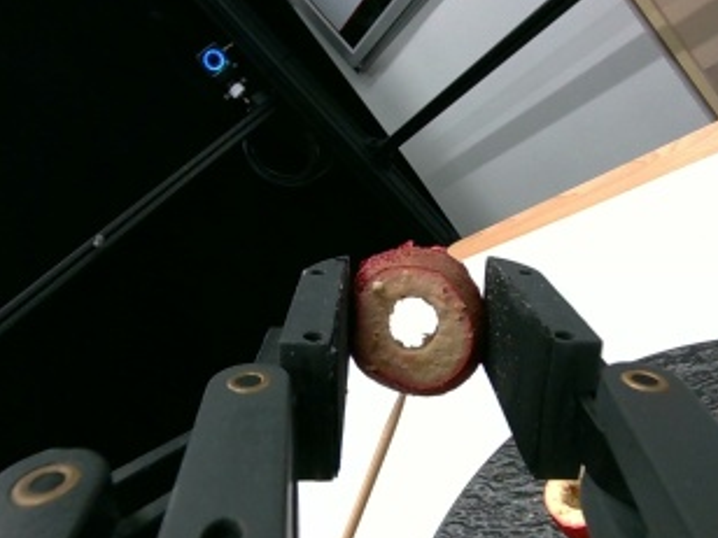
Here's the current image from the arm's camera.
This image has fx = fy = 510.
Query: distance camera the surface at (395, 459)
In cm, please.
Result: About 34.0 cm.
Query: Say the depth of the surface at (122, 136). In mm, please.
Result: 1242 mm, roughly.
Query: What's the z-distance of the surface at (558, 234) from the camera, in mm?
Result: 416 mm or so.
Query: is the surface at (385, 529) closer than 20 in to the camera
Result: yep
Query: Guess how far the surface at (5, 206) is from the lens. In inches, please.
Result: 42.5 in.
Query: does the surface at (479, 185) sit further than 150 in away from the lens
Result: nope
